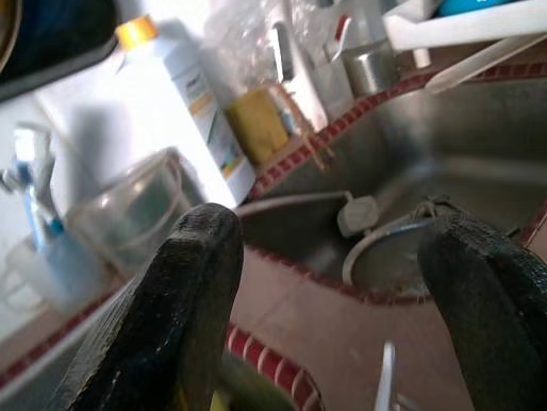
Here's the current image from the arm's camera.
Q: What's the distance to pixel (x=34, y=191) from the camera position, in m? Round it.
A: 0.41 m
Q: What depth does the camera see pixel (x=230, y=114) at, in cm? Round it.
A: 58 cm
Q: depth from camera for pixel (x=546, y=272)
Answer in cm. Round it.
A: 7 cm
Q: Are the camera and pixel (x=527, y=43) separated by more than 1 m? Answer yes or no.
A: No
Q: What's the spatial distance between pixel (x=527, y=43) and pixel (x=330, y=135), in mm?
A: 286 mm
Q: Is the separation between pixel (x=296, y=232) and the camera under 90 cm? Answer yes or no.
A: Yes
